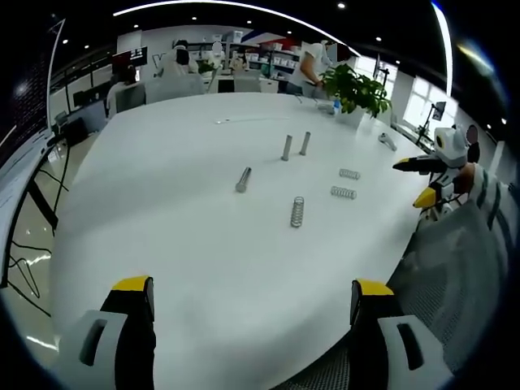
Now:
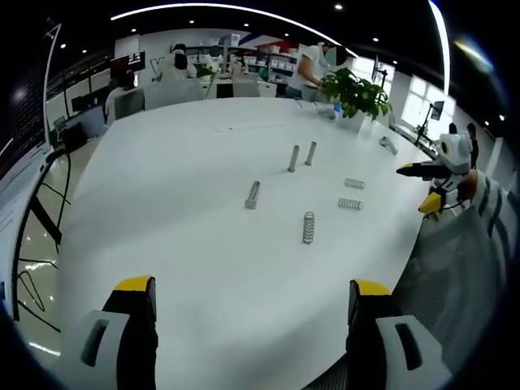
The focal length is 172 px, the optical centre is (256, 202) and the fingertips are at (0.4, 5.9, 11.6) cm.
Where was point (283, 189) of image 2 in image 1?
[275, 176]
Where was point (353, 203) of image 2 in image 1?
[346, 192]
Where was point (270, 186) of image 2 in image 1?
[262, 173]
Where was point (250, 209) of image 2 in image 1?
[240, 192]
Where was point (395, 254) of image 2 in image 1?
[390, 247]
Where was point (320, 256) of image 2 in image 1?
[309, 240]
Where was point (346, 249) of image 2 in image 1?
[337, 236]
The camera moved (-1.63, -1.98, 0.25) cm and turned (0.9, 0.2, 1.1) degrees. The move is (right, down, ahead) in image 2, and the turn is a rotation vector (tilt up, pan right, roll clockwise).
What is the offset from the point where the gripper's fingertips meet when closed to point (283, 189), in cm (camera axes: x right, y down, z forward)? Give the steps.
Match in image 1: (275, 176)
Lens distortion: small
Without the rotation = (275, 176) rotated by (-0.9, -0.2, -1.1) degrees = (274, 178)
Shift in y = 178 - 189 = -11 px
Pixels from centre = 178 - 202 = -24 px
Depth = (focal length * move down - pixels from centre * move ahead) / shift = (172 * (-1.98) - (-24) * 0.25) / (-11) = (-340.56 - (-6)) / (-11) = -334.56 / (-11) = 30.4 cm
Right of the camera = (x - centre x) * depth / focal length = (283 - 256) * 30.4 / 172 = 4.8 cm
Down from the camera = (y - centre y) * depth / focal length = (189 - 202) * 30.4 / 172 = -2.3 cm
Offset = (right, down, depth) - fingertips = (4.8, -2.3, 30.4) - (0.4, 5.9, 11.6) = (4.4, -8.2, 18.8) cm
Between the fingers? no
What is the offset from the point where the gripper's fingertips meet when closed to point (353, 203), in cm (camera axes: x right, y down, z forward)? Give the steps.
Match in image 1: (346, 192)
Lens distortion: too large to triangulate
Depth ~ 29.7 cm
Right of the camera ~ 18.7 cm
Down from the camera ~ 0.2 cm
Offset = (right, down, depth) - fingertips = (18.7, 0.2, 29.7) - (0.4, 5.9, 11.6) = (18.3, -5.7, 18.1) cm
Between the fingers? no
